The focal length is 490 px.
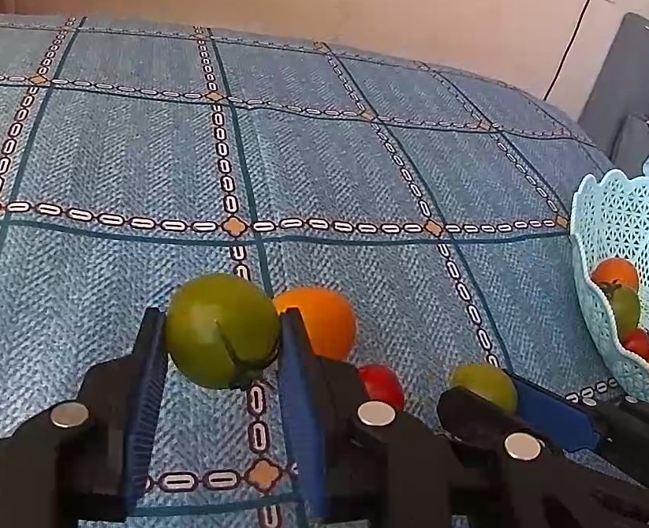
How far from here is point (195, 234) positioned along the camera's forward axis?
0.797ft

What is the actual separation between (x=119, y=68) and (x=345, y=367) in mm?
325

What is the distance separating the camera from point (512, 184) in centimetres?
37.3

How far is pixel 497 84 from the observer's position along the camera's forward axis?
1.813 ft

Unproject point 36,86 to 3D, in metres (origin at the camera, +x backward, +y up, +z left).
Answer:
(-0.273, 0.120, 0.194)

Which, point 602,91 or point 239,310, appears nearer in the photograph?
point 239,310

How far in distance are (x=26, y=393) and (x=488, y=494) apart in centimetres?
16.0

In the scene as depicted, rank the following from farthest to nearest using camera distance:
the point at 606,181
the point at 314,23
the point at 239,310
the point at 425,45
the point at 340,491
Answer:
the point at 425,45, the point at 314,23, the point at 606,181, the point at 239,310, the point at 340,491

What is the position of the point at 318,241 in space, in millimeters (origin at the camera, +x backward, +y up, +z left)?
(-268, 12, 3)

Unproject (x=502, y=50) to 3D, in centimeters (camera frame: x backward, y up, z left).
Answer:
(-124.8, 58.7, -54.5)

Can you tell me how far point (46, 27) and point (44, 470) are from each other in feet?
1.444

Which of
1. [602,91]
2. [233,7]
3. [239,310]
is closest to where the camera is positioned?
[239,310]

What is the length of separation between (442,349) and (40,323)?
0.191 metres

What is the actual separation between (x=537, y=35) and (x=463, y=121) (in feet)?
3.575

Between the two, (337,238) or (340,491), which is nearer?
(340,491)

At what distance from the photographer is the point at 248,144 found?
0.305 m

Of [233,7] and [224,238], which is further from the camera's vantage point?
[233,7]

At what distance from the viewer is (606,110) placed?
138.4 cm

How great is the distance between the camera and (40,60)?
0.299 meters

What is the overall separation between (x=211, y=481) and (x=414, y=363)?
4.43 inches

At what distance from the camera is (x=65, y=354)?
0.170 metres

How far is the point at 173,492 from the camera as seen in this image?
156 millimetres

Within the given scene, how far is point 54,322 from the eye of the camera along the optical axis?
178 millimetres
